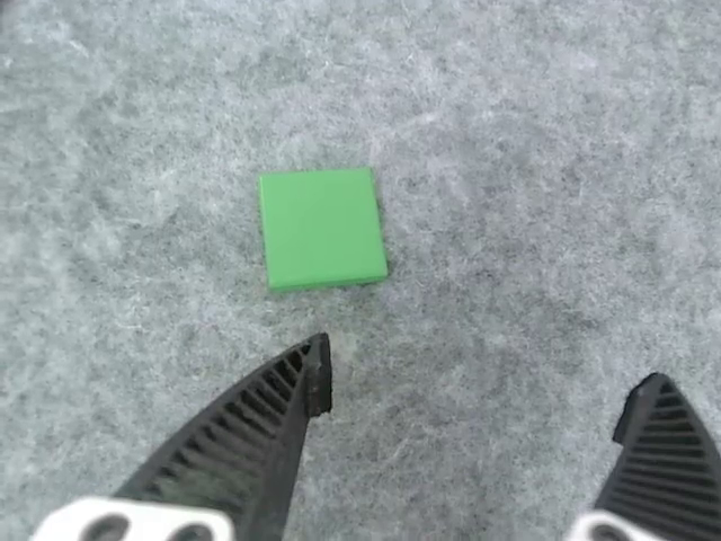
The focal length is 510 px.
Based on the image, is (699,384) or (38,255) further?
(699,384)

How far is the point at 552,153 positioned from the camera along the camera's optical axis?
18.7cm

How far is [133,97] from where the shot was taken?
165mm

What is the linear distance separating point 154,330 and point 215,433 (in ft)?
0.215

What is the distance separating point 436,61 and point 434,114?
2.2 centimetres

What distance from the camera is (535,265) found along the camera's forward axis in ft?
0.572

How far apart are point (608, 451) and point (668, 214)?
0.088 metres

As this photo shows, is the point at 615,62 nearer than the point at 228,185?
No

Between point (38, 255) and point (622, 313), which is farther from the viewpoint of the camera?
point (622, 313)

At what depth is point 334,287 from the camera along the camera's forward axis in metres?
0.160

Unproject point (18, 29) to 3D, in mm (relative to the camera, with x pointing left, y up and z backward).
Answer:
(107, 75, -163)

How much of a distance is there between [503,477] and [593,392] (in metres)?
0.041

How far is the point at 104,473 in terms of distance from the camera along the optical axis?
0.449ft

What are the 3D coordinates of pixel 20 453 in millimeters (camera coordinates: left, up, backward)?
(88, -50, -134)

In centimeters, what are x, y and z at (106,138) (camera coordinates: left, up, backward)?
(7.7, 4.0, -16.0)

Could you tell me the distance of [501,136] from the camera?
0.607ft

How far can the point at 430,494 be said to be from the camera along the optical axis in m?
0.150

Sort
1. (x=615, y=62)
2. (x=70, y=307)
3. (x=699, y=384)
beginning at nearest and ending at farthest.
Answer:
(x=70, y=307) < (x=699, y=384) < (x=615, y=62)

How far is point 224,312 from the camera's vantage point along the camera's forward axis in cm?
15.3

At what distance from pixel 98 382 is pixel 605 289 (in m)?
0.162

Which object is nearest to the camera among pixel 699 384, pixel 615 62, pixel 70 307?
pixel 70 307

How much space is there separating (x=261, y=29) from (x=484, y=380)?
140 mm

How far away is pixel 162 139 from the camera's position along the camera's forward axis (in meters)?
0.164
